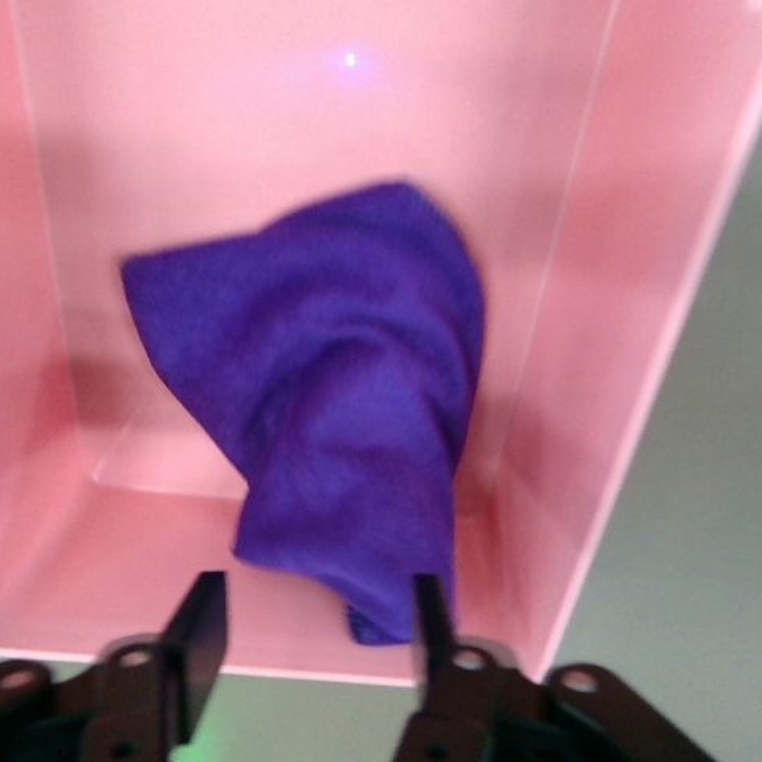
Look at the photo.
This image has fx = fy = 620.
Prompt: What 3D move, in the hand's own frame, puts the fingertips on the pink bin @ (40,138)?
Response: 0.119 m left, 0.148 m up, 0.101 m forward

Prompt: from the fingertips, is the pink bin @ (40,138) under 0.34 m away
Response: yes

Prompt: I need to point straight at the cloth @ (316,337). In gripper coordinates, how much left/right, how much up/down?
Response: 0.009 m left, 0.067 m up

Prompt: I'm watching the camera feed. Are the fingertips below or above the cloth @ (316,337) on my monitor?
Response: below

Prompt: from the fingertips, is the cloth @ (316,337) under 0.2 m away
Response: yes

